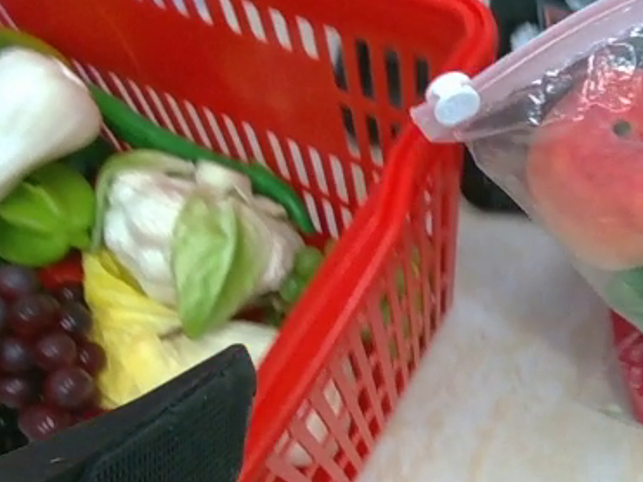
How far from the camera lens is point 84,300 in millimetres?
469

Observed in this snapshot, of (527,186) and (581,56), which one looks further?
(527,186)

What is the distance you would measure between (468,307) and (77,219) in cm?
24.1

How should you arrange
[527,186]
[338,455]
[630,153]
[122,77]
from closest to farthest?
1. [630,153]
2. [527,186]
3. [338,455]
4. [122,77]

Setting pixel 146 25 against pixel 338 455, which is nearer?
pixel 338 455

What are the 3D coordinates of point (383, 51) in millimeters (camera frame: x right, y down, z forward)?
(29, -85, 340)

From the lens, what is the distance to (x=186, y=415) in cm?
11.7

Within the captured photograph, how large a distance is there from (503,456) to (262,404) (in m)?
0.255

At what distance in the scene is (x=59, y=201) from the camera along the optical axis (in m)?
0.458

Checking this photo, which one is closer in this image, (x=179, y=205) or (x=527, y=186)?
(x=527, y=186)

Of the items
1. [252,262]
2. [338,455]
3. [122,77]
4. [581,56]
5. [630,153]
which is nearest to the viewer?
[581,56]

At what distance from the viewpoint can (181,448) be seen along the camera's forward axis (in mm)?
115

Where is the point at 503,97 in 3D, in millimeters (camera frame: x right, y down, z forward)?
(59, -46, 238)

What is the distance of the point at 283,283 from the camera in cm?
46.7

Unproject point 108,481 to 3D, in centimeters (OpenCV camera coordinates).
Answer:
(-2.5, 2.9, 9.5)

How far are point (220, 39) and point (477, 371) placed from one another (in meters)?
0.246

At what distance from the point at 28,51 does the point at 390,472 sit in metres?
0.309

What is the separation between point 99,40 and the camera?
48.3cm

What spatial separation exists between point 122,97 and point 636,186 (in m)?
0.366

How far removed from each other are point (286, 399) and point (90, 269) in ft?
0.895

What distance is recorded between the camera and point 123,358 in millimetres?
438

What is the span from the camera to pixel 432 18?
1.010 feet

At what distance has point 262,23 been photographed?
0.377 m
